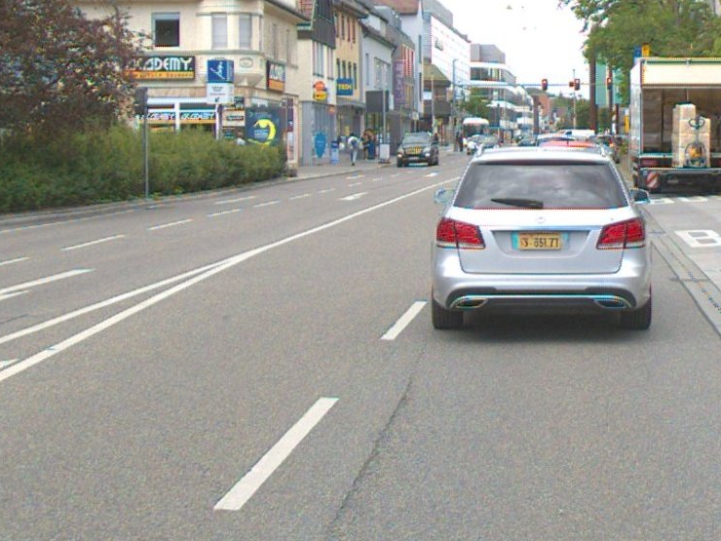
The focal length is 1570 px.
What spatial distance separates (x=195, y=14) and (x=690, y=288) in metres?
51.9

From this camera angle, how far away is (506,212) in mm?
11869

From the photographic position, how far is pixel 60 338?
12587 millimetres

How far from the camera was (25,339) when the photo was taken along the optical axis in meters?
12.5

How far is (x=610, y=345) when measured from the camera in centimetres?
1184

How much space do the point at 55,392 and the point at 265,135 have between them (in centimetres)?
5031

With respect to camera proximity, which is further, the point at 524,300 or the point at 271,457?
the point at 524,300

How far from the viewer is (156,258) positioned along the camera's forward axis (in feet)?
68.5

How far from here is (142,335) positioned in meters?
12.7

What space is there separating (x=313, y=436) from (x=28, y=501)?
6.32ft

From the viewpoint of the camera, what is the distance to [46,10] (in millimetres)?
37140

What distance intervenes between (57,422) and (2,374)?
1987 millimetres

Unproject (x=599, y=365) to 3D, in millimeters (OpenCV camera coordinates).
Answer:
(1653, 630, 10843)

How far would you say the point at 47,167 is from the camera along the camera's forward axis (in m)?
38.8

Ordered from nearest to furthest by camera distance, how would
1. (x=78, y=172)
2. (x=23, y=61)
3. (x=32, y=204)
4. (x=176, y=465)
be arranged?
1. (x=176, y=465)
2. (x=23, y=61)
3. (x=32, y=204)
4. (x=78, y=172)

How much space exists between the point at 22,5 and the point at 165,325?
21710mm

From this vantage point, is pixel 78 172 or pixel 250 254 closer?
pixel 250 254

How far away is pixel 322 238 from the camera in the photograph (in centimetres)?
2410

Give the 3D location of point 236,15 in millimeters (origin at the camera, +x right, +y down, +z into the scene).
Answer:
(-5103, -10056, 65575)

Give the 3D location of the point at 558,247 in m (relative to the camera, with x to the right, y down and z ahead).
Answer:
(1.50, -0.16, 11.90)

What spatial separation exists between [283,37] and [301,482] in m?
67.5

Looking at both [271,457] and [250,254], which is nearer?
[271,457]

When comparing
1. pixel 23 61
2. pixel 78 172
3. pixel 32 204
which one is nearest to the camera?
pixel 23 61
